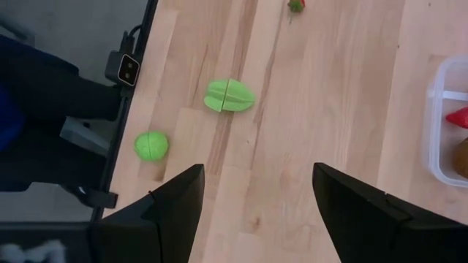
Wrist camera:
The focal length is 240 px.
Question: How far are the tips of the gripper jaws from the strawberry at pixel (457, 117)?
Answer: 37.9 cm

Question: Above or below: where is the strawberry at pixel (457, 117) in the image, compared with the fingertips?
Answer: above

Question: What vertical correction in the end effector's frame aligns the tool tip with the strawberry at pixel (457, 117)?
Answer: 4.0 cm down

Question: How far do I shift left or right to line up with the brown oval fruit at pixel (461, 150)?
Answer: 29.4 cm right

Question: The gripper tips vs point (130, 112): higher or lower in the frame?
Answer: lower

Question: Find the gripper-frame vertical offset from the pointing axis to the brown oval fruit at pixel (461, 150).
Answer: 7.7 cm down

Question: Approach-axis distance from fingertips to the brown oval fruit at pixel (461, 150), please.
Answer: 19.1 cm

